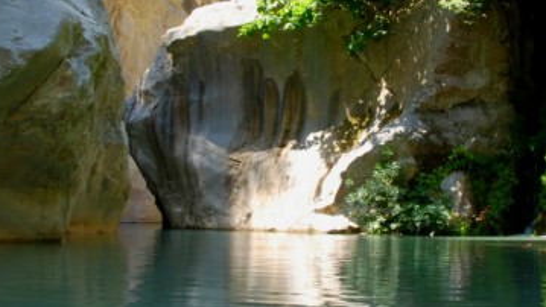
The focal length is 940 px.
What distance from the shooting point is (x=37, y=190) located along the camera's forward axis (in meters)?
14.7

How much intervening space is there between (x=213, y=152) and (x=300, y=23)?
4.68m

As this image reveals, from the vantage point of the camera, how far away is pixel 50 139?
14051mm

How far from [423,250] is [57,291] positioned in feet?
23.4

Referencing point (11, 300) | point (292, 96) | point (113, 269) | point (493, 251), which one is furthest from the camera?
point (292, 96)

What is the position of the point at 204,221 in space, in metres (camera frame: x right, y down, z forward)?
(-1.70, 1.70, 23.95)

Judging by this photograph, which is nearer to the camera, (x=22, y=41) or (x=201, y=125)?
(x=22, y=41)

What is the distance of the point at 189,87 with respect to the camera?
24.9 metres

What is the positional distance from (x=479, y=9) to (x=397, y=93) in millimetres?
3016

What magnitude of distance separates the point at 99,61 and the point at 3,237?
3.14m

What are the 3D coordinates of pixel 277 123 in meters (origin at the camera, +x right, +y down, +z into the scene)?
(0.13, -0.75, 23.80)

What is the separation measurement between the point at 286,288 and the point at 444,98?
46.1ft

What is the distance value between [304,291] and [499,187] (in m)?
13.7

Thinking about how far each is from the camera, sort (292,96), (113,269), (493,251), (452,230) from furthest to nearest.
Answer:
(292,96) → (452,230) → (493,251) → (113,269)

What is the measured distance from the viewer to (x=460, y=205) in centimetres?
1935

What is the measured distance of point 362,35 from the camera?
2112 centimetres

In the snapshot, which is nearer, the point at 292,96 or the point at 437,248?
the point at 437,248

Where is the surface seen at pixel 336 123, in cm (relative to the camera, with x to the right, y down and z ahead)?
(154, -71, 2258)

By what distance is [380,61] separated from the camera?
71.0 feet

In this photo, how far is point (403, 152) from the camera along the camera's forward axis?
20.2m

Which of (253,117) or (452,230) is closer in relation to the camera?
(452,230)

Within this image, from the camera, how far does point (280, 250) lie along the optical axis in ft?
40.3

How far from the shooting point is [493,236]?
18441mm
